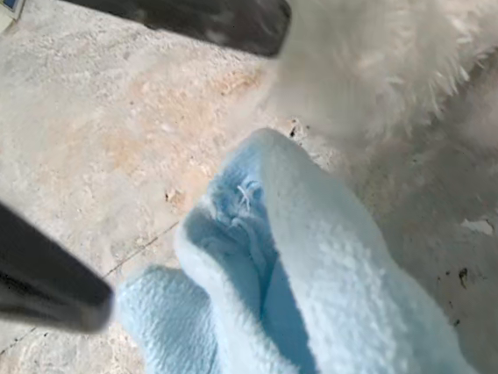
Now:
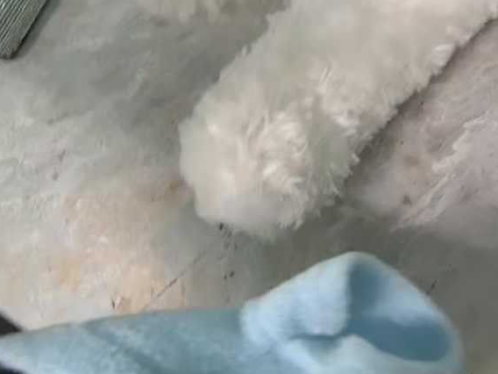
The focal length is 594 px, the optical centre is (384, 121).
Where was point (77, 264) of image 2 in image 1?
[134, 149]
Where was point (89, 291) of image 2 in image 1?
[144, 179]
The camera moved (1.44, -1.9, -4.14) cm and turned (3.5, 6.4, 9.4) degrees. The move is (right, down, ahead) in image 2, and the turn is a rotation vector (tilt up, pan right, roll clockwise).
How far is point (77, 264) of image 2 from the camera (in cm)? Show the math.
Match in image 1: (134, 149)
Lens distortion: small, but non-square pixels can throw off triangulation
Estimated depth ≈ 32.0 cm
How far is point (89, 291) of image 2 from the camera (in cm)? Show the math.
Match in image 1: (144, 179)
Lens distortion: small, but non-square pixels can throw off triangulation
Estimated depth ≈ 30.7 cm
